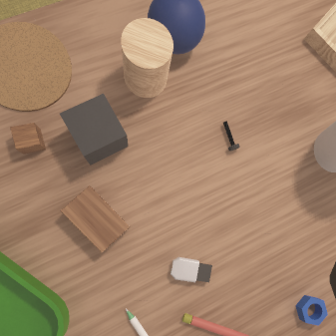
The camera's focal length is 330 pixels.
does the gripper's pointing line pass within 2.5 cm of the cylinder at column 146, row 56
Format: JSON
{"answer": false}

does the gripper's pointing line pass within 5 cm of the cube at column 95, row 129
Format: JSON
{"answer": false}

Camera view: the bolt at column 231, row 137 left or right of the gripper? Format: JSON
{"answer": "right"}

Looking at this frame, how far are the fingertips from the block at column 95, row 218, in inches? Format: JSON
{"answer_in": 11}

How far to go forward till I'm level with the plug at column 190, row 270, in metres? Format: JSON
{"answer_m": 0.19}

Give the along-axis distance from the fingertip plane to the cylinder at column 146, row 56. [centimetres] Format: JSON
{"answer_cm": 28}

